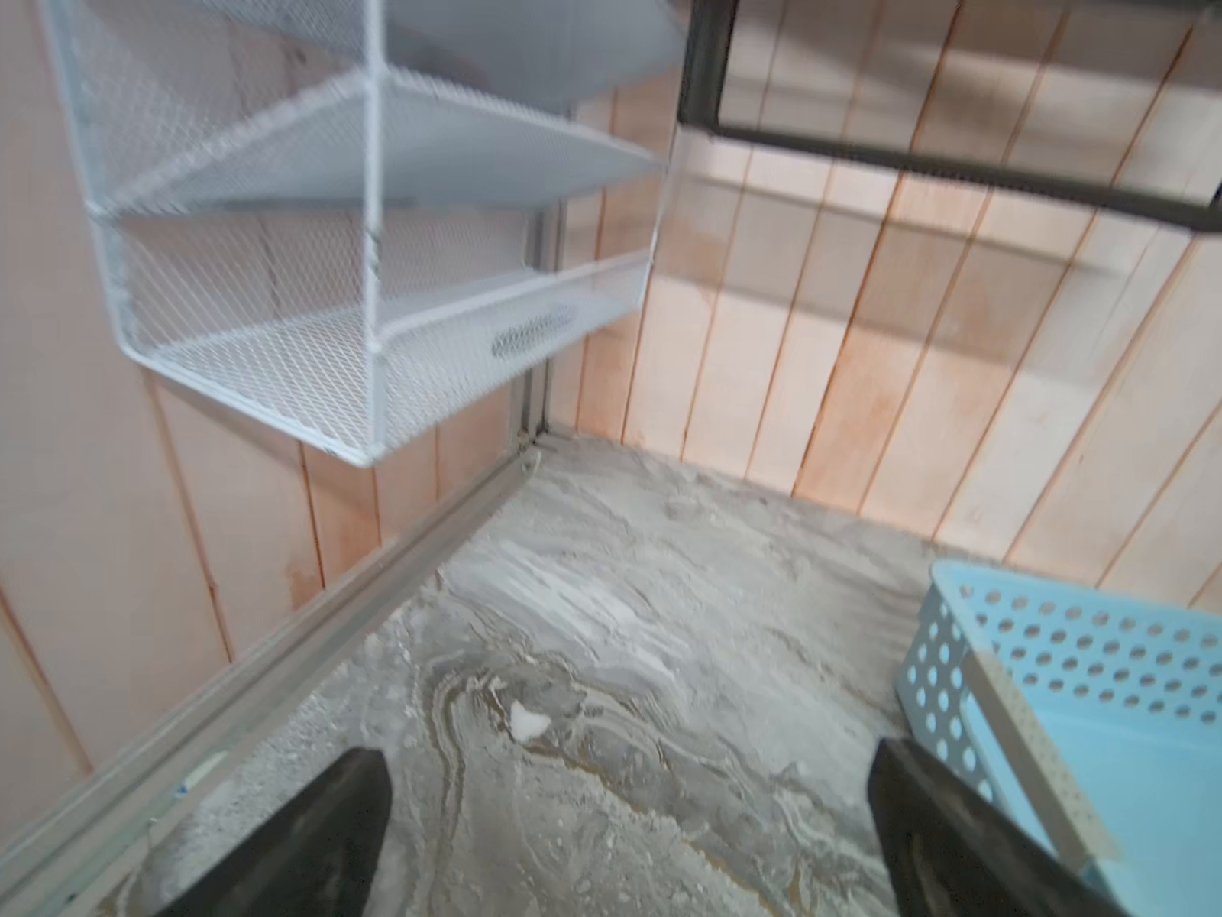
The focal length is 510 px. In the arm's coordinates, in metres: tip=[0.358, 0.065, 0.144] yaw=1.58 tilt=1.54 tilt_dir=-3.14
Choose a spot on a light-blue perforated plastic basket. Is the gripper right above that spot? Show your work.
Light-blue perforated plastic basket: at (1146, 660)
Spot straight below the gripper: below the image
Offset right in the image: about 0.315 m
Offset up in the image: about 0.149 m
Image right, in the arm's axes = (cos(yaw), sin(yaw)) = (cos(1.58), sin(1.58)) = (-0.009, 1.000)
Image up, in the arm's axes = (-sin(yaw), cos(yaw)) = (-1.000, -0.009)
Move = offset right * image right + offset up * image up = 0.315 * (-0.009, 1.000) + 0.149 * (-1.000, -0.009) = (-0.152, 0.314) m
New position = tip + move = (0.358, 0.065) + (-0.152, 0.314) = (0.206, 0.379) m
Length of the move = sqrt((-0.152)^2 + 0.314^2) = 0.349 m
Lined up (within 0.02 m)? 0.349 >= 0.02, so no
